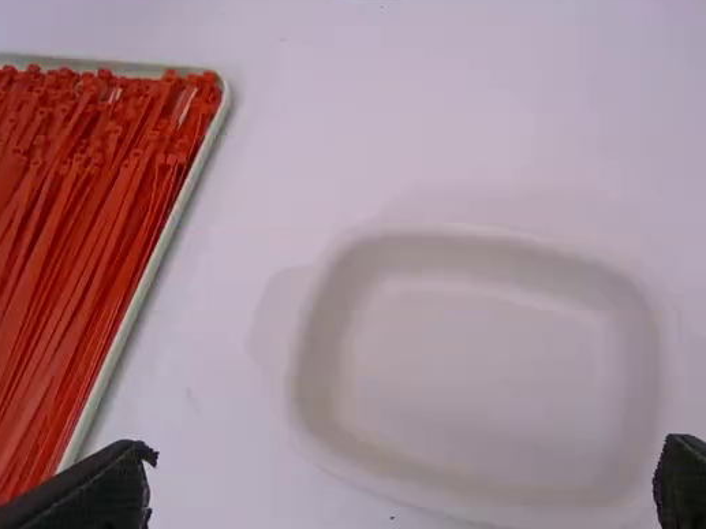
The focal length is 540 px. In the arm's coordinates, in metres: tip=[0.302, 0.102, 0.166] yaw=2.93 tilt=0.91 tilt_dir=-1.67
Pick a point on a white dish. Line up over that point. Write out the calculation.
White dish: pixel (479, 372)
Spot straight below the gripper: (461, 504)
Offset right in the picture ≈ 0.012 m
Offset up in the picture ≈ 0.069 m
Picture right, in the arm's axes = (cos(yaw), sin(yaw)) = (cos(2.93), sin(2.93)) = (-0.978, 0.210)
Picture up, in the arm's axes = (-sin(yaw), cos(yaw)) = (-0.210, -0.978)
Move = offset right × picture right + offset up × picture up = 0.012 × (-0.978, 0.210) + 0.069 × (-0.210, -0.978) = (-0.026, -0.065) m
Target = tip + move = (0.302, 0.102) + (-0.026, -0.065) = (0.276, 0.037) m
Length of the move = √((-0.026)² + (-0.065)²) = 0.070 m
Lined up already (within 0.02 m)? 0.070 ≥ 0.02, so no
